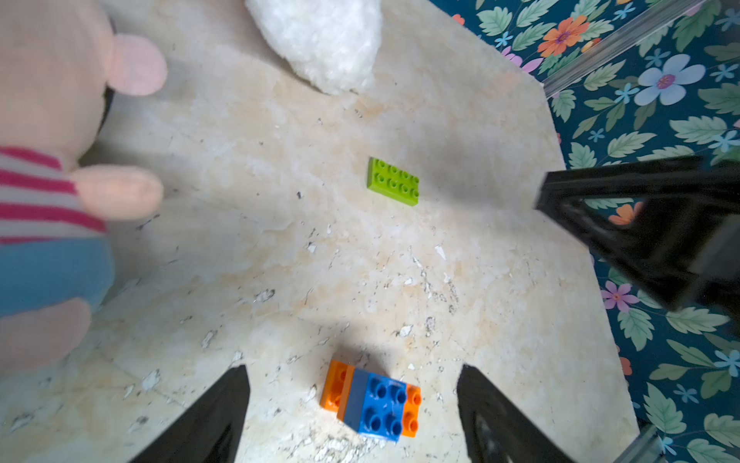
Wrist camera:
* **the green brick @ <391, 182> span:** 6.1 centimetres
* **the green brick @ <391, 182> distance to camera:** 27.6 centimetres
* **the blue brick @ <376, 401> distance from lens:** 16.0 centimetres
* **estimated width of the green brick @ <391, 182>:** 3.2 centimetres
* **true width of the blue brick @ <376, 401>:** 3.6 centimetres
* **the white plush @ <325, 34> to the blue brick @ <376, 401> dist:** 23.8 centimetres
